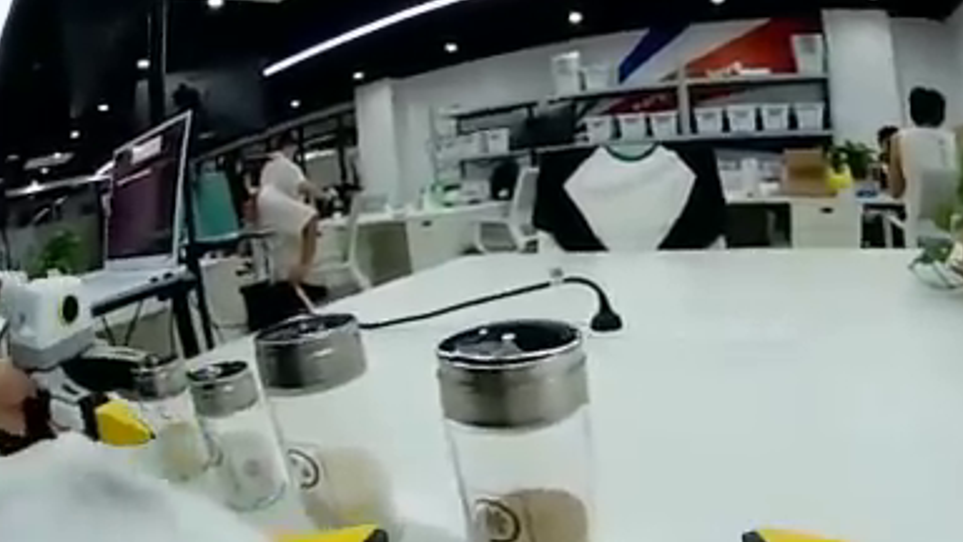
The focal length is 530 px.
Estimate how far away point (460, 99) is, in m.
5.474
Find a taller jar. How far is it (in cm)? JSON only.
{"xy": [510, 375], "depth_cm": 16.6}
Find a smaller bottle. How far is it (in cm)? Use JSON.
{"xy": [159, 375], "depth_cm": 28.7}
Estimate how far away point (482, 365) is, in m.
0.168
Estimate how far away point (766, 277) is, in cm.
81.8
